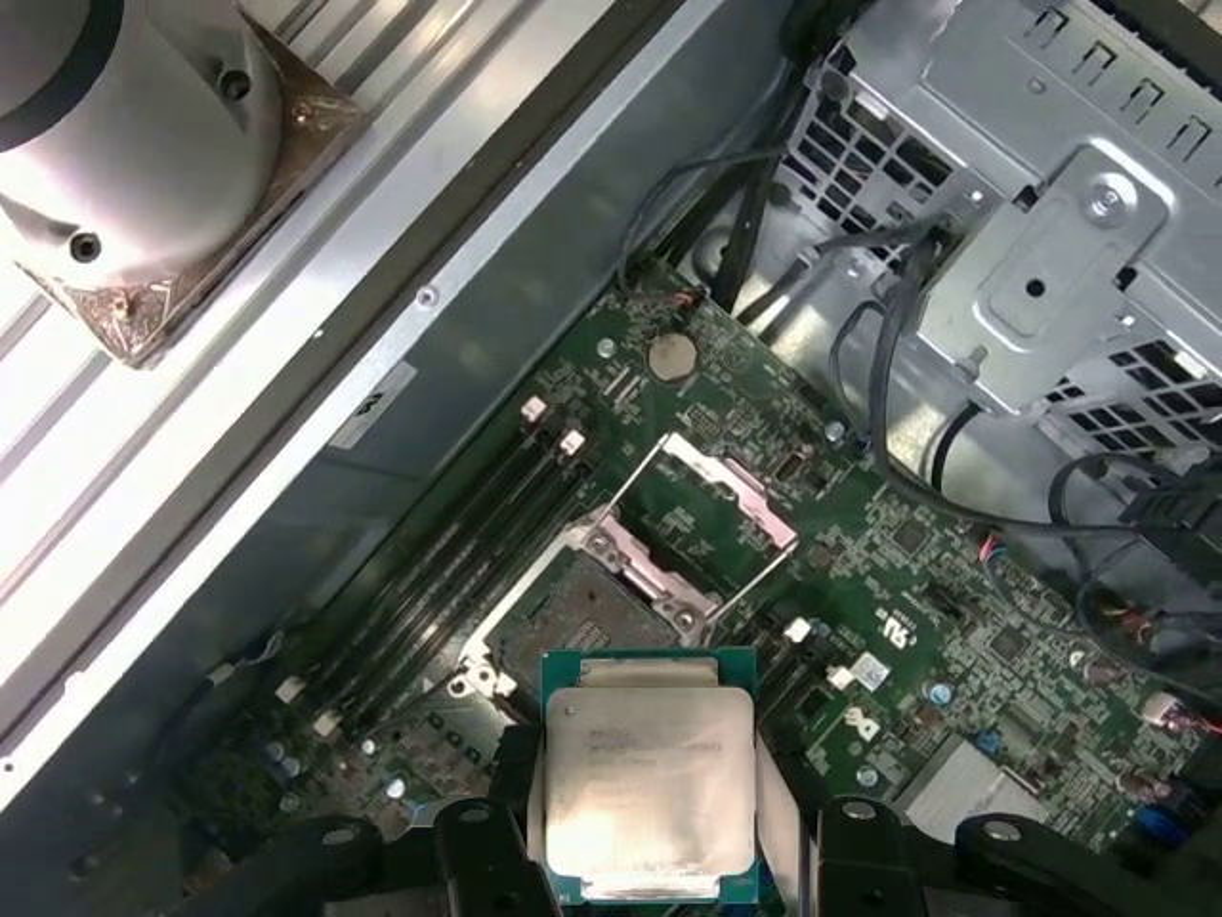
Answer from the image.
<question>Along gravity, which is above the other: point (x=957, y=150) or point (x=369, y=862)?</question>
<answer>point (x=369, y=862)</answer>
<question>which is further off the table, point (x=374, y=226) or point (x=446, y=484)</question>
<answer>point (x=446, y=484)</answer>
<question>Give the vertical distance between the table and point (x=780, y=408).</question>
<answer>1.6 cm</answer>
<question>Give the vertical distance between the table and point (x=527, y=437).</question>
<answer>2.4 cm</answer>
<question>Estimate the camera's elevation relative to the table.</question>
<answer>33.2 cm</answer>
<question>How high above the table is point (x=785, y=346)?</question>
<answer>0.0 cm</answer>
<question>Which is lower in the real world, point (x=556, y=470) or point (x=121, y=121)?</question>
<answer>point (x=556, y=470)</answer>
